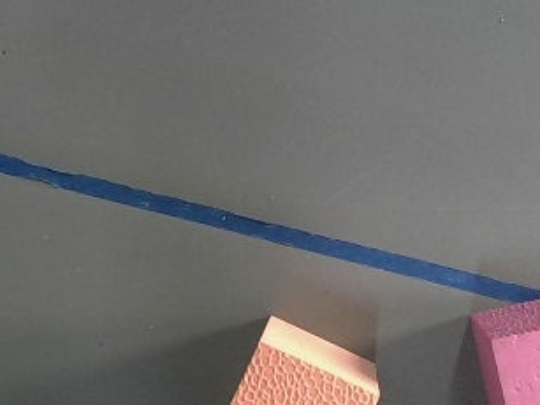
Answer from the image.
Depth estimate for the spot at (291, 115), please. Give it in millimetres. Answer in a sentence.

The spot at (291, 115) sits 423 mm from the camera.

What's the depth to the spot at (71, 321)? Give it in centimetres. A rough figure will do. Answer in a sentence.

In camera coordinates, the spot at (71, 321) has a depth of 44 cm.

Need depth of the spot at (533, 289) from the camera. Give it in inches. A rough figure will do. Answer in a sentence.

From the viewpoint of this photo, the spot at (533, 289) is 16 in away.

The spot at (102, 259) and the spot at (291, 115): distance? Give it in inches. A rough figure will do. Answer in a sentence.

distance from the spot at (102, 259) to the spot at (291, 115) is roughly 5 in

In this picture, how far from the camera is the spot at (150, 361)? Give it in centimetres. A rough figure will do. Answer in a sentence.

Seen from the camera, the spot at (150, 361) lies at a depth of 43 cm.

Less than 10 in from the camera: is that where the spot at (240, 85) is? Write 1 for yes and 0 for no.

0

